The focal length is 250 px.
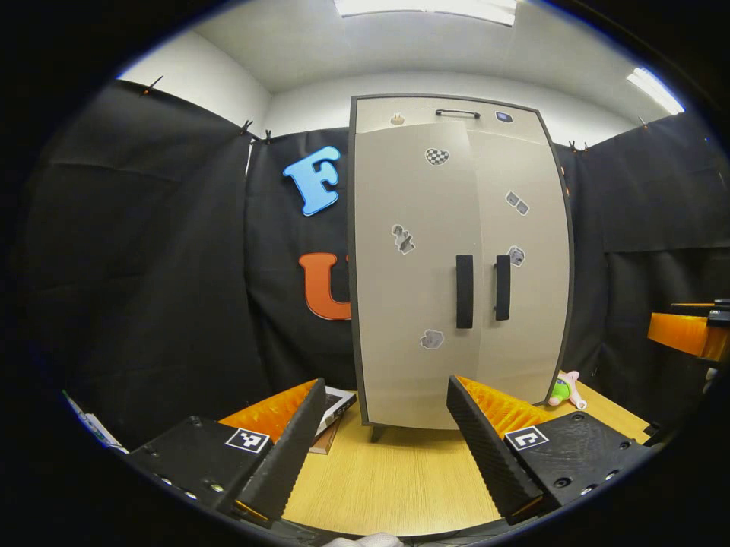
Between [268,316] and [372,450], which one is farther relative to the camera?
[268,316]

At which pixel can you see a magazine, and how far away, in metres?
(334, 406), 0.673 metres

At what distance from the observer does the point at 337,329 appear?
3.291ft

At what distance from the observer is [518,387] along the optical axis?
0.43 meters

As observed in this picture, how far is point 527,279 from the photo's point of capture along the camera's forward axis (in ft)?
1.34

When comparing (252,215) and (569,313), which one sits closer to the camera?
(569,313)

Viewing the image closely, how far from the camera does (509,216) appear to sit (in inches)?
15.75

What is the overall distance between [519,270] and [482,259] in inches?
4.03

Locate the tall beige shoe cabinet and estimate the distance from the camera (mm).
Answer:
[439,229], 403 mm

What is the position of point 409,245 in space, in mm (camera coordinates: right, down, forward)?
(78, -56, 421)

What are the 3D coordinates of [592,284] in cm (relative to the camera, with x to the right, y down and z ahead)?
(108.4, 5.6, 78.5)

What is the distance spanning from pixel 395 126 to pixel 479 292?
0.44 m

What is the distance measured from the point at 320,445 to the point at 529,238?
84.5 centimetres

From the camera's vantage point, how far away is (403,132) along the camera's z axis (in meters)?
0.41

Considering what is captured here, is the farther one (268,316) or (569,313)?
(268,316)

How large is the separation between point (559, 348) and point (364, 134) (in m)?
0.71

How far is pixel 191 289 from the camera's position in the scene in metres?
0.70

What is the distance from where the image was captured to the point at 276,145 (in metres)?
0.96

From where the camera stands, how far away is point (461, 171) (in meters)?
0.38

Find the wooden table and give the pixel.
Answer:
(395, 478)
